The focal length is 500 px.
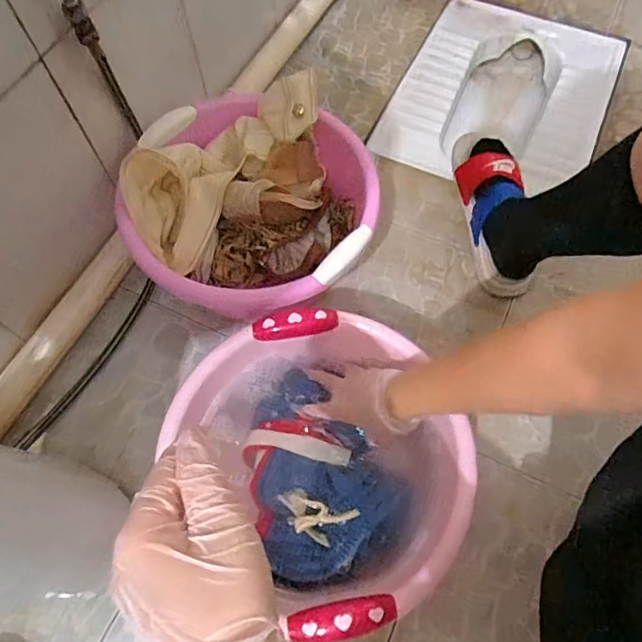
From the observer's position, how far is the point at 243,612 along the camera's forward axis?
0.651ft

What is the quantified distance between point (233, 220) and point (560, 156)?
0.587 m

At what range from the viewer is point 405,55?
0.958 m

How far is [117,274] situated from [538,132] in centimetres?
75.9

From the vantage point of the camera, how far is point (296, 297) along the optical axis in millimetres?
608

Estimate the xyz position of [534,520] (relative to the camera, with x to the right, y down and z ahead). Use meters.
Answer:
(0.269, 0.252, 0.632)

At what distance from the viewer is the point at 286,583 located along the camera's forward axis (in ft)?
1.750

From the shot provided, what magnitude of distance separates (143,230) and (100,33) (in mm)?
229

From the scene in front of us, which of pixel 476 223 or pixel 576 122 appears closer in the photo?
pixel 476 223

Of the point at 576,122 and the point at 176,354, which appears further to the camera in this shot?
the point at 576,122

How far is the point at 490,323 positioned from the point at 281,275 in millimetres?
314

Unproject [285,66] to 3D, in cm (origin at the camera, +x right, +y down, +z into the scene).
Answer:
(-6.9, -49.0, 96.4)

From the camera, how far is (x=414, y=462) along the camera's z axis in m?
0.562

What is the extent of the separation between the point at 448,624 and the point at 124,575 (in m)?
0.507

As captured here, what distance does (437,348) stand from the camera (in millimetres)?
728

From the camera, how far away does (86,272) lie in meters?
0.735

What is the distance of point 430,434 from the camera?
0.561 metres

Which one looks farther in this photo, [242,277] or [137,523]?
[242,277]

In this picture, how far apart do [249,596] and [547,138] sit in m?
0.917

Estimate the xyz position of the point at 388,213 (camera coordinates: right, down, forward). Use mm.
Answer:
(110, -175, 818)

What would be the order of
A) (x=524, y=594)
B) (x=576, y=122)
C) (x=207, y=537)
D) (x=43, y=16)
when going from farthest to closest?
1. (x=576, y=122)
2. (x=524, y=594)
3. (x=43, y=16)
4. (x=207, y=537)

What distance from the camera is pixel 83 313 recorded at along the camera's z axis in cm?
72.6

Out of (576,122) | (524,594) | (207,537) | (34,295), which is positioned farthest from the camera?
(576,122)
